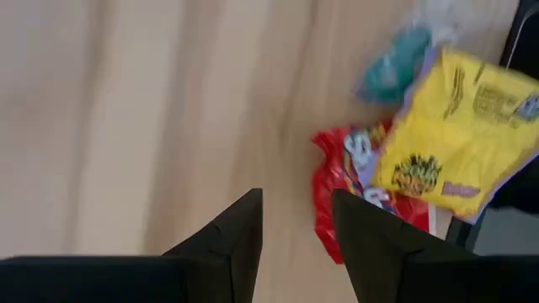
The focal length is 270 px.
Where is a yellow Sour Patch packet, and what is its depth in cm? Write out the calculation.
Pixel: (461, 143)
Edges: (440, 205), (489, 65)
Size in pixels = √((489 - 440)² + (205 - 65)²) = 148 px
Real size ≈ 7.5 cm
Depth = focal length · real size / size in pixels = 270 · 7.5 / 148 = 13.7 cm
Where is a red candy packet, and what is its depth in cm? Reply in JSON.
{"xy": [350, 144], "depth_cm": 15.5}
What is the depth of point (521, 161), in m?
0.139
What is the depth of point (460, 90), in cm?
13.8
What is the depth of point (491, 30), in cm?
15.7
